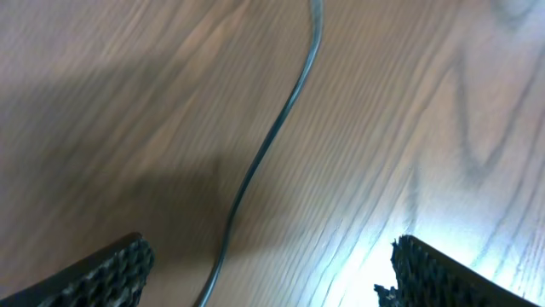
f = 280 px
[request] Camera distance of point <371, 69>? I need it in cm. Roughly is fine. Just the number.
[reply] 23
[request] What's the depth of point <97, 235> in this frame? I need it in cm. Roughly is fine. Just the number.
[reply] 20
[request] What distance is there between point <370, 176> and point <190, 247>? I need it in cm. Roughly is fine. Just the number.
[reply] 14
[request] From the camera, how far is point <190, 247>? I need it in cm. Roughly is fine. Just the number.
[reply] 20
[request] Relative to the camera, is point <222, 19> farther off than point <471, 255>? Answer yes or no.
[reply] yes
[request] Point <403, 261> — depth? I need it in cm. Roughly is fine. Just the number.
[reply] 10
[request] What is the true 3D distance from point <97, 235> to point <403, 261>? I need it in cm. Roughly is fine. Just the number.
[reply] 20
